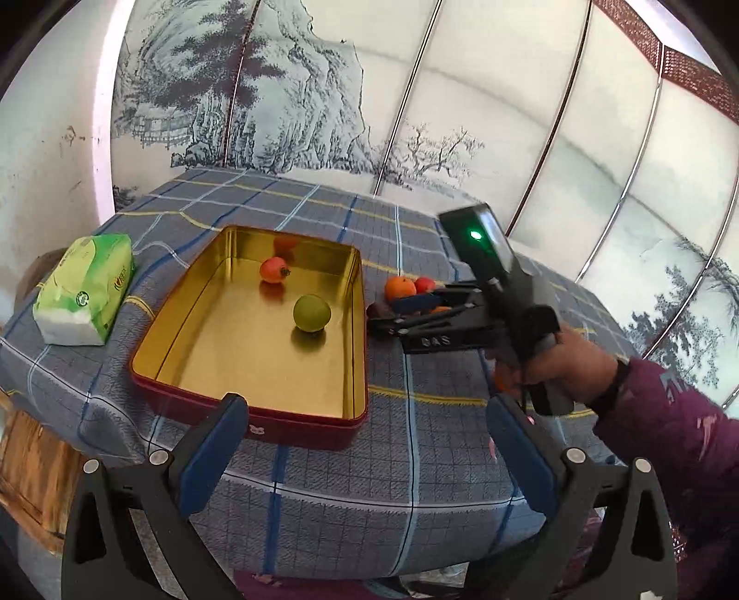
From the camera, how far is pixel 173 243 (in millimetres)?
318

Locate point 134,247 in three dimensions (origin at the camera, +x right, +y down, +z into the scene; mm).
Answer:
(-339, -97, 303)

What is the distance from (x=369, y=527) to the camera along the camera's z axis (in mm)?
167

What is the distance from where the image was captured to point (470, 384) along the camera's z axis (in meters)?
0.291

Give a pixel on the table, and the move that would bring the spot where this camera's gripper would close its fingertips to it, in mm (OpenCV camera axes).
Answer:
(415, 461), offset (40, 86, 78)

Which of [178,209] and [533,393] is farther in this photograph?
[178,209]

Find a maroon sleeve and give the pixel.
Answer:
(669, 438)

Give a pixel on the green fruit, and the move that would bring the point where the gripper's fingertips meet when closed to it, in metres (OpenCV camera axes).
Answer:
(311, 313), offset (-0.053, -0.036, 0.140)

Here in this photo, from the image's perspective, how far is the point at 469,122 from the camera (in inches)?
26.97

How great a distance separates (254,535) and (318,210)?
0.539m

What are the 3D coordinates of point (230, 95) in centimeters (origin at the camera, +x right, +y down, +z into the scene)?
(-39.7, -63.0, 56.7)

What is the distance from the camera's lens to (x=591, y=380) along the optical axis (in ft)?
0.599

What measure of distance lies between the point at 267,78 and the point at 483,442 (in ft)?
3.058

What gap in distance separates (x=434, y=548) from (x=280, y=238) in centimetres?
36.9

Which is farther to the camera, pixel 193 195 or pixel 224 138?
pixel 224 138

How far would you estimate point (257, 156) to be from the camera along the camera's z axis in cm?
72.0

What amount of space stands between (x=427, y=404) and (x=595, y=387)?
0.161m

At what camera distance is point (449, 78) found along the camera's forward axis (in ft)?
1.962

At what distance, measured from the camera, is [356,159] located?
772mm

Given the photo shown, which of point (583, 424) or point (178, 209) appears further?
point (178, 209)
